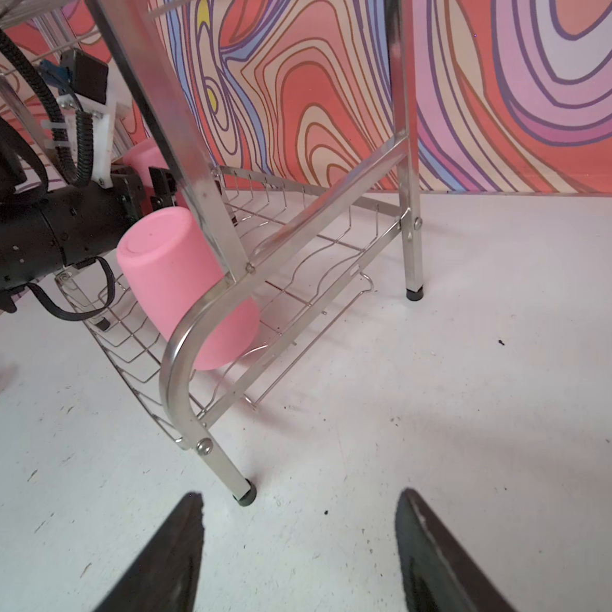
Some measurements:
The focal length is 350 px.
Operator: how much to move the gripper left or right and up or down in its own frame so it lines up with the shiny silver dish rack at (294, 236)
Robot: Aligning the claw with the shiny silver dish rack at (294, 236) in gripper coordinates takes 0.3 cm right and 3.3 cm up.
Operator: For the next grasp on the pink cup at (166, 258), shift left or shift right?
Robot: Relative to my fingers, the pink cup at (166, 258) is on my left.
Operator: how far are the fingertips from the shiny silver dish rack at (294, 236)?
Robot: From the fingertips, the distance to the shiny silver dish rack at (294, 236) comes to 13.9 cm.
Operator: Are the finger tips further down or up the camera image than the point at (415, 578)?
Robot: The finger tips are further up in the camera image.
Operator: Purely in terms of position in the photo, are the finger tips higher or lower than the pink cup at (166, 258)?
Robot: The finger tips are lower in the photo.
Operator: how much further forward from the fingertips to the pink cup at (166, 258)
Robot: Ignoring sideways offset, the pink cup at (166, 258) is ahead of the fingertips along the tool axis by 16.0 cm.
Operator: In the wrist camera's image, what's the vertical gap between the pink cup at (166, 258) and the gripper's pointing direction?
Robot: The up/down offset of the pink cup at (166, 258) from the tool axis, in the end effector's frame, is 1.2 cm up.
